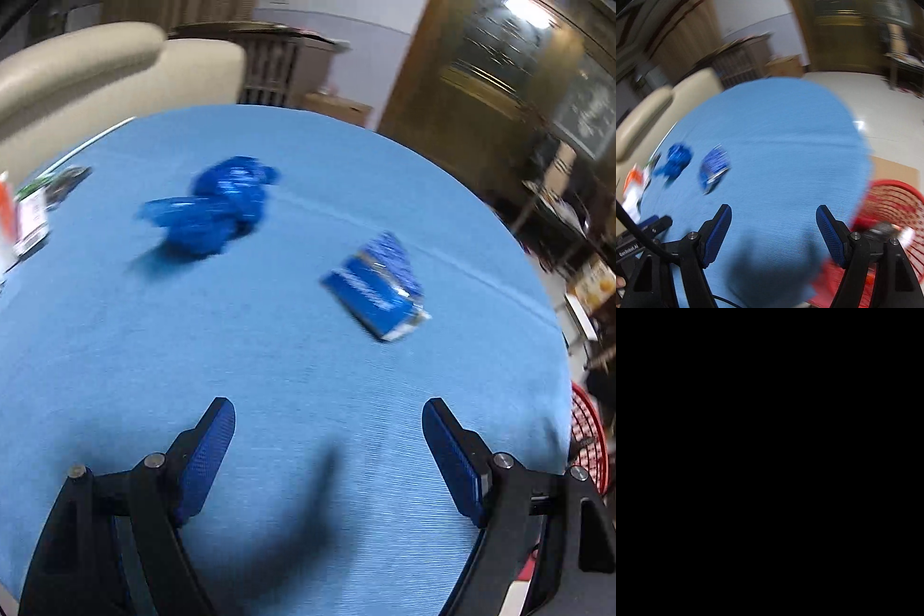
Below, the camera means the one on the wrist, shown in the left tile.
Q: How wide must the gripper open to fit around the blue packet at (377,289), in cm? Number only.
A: 7.5
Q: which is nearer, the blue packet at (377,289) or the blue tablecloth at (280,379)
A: blue tablecloth
